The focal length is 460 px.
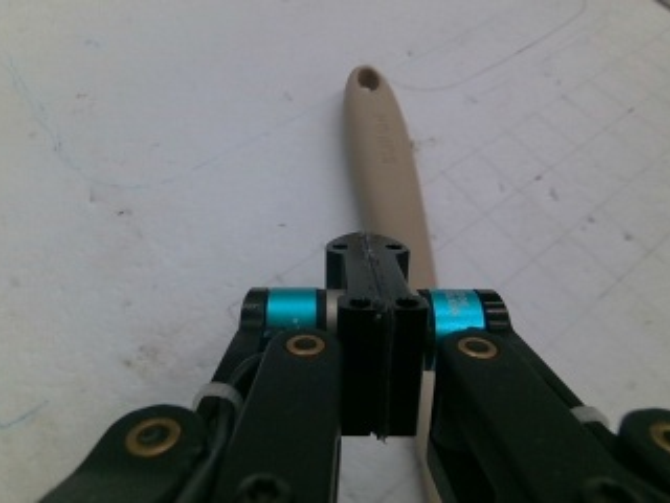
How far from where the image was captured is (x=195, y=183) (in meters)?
0.170

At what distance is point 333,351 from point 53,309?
0.118m

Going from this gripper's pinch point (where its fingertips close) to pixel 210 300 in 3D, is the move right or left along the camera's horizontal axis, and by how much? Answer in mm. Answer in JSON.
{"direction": "left", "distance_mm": 46}

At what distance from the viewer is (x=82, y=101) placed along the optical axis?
186 millimetres

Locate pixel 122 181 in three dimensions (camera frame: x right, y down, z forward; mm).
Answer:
(-80, -26, 168)

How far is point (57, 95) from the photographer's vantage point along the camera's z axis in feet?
0.612

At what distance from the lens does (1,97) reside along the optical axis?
18.4 cm

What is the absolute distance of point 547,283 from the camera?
16.1 centimetres

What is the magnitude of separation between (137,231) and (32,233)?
3.6 cm

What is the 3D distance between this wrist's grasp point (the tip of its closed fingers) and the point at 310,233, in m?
0.053

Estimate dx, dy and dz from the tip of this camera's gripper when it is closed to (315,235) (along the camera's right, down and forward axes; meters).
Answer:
(-0.013, -0.013, 0.049)

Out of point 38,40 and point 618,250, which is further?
point 38,40

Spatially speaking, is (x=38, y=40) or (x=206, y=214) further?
(x=38, y=40)

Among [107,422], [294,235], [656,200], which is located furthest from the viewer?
[656,200]

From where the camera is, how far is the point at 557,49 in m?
0.228

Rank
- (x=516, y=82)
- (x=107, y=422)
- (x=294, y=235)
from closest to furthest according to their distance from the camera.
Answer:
(x=107, y=422) < (x=294, y=235) < (x=516, y=82)

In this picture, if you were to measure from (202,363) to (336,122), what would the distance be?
0.365 feet

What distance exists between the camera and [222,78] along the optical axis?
0.199m

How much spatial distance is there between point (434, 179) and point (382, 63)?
0.226 feet

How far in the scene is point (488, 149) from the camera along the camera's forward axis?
0.624 ft

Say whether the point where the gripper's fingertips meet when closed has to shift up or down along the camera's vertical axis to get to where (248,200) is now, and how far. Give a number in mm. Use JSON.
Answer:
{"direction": "up", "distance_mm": 26}

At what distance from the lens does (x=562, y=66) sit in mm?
222

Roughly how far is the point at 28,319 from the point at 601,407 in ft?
0.591

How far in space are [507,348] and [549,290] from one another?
0.105m

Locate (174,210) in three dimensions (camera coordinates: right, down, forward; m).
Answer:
(-0.058, -0.015, 0.163)

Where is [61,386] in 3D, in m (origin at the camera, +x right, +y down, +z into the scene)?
(-0.080, 0.040, 0.130)

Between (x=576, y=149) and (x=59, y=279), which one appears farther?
(x=576, y=149)
